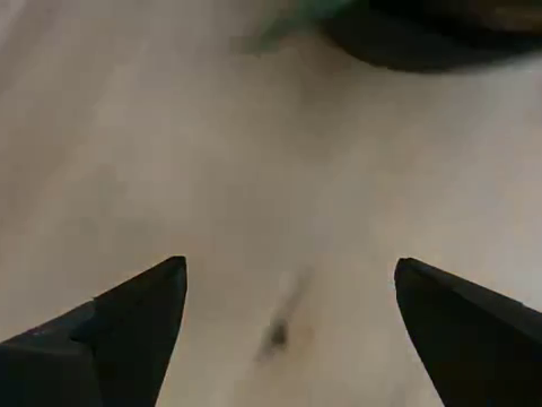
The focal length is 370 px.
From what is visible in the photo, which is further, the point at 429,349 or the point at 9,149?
the point at 9,149

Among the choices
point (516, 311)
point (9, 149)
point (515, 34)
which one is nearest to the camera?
point (516, 311)

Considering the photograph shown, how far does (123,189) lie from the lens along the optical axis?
12.3 centimetres

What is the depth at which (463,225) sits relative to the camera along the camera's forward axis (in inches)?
5.55

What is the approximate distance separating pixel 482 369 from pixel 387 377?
0.258 feet

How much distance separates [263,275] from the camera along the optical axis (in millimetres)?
131

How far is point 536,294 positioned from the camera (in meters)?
0.146

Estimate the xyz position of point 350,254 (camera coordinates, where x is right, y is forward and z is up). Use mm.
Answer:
(29, 135, -19)

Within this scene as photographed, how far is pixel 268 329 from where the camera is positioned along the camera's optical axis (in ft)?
0.431

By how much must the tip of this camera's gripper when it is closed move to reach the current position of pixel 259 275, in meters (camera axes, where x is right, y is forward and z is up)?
(-0.007, 0.021, -0.005)

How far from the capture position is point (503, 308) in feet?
0.236

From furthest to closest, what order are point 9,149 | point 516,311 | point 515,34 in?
point 515,34
point 9,149
point 516,311

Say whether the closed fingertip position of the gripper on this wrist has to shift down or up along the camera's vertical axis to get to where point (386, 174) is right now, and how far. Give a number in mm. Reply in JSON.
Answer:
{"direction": "up", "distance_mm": 31}

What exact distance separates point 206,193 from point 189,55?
4.8cm

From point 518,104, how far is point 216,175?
4.59 inches

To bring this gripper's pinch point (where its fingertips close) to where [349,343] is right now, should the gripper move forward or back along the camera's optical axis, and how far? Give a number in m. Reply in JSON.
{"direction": "forward", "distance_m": 0.026}

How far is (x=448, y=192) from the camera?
0.459 feet

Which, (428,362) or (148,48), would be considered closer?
(428,362)

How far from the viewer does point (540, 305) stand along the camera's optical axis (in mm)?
146

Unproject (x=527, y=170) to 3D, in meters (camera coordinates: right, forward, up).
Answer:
(0.097, 0.144, 0.013)

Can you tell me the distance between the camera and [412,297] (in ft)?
0.295

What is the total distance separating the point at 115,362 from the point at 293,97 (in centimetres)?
10.1

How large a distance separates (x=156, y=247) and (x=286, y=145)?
0.058 meters

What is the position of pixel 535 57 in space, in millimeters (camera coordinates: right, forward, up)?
(99, 144, 55)

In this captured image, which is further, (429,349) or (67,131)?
(67,131)

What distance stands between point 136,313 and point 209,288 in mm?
58

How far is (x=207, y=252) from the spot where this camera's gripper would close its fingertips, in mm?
31
